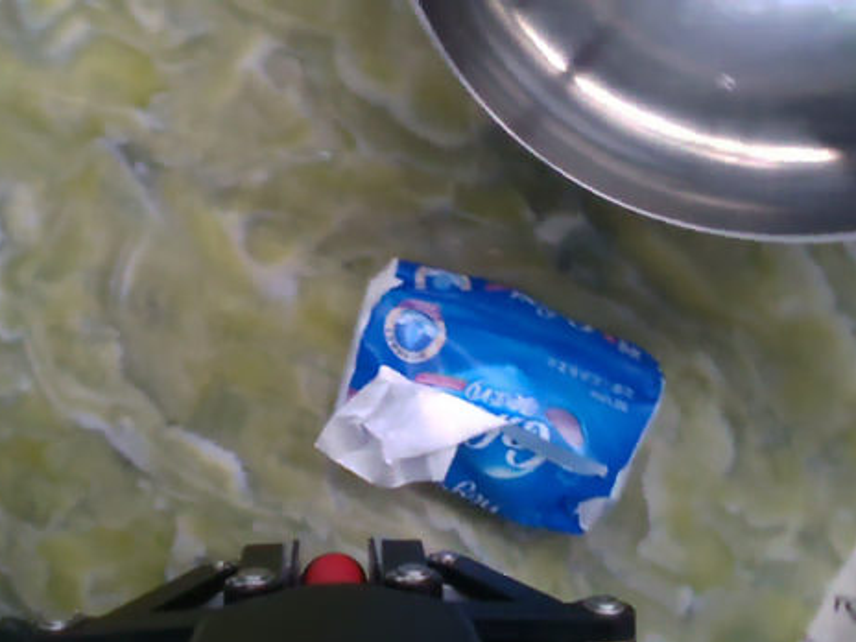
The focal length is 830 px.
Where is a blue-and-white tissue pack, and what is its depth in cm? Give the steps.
Pixel: (499, 399)
Edges: (351, 355), (635, 450)
Size in the image = √((635 − 351)² + (450 − 355)²) = 299 px
Physical size ≈ 14.2 cm
Depth = focal length × physical size ÷ size in the image = 830 × 14.2 ÷ 299 = 39.4 cm
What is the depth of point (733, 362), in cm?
41.5
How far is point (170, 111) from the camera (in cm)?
44.3
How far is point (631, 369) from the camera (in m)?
0.39
